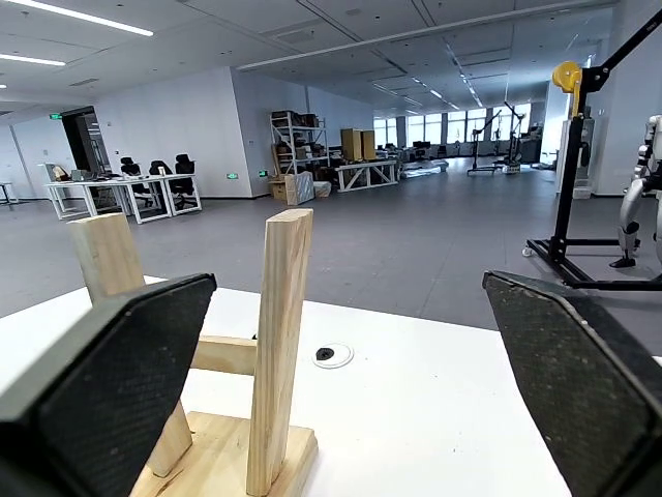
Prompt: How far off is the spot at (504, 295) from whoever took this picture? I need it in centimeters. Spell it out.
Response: nine centimetres

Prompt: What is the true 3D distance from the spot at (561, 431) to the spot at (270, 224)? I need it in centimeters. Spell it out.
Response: sixteen centimetres

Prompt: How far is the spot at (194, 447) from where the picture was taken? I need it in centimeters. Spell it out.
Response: thirty centimetres

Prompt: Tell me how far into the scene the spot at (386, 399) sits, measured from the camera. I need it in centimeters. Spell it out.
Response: thirty-seven centimetres

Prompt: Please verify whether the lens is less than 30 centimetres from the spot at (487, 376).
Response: no

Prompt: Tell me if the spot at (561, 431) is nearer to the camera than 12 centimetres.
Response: yes

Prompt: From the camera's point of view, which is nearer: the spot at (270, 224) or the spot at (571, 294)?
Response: the spot at (571, 294)

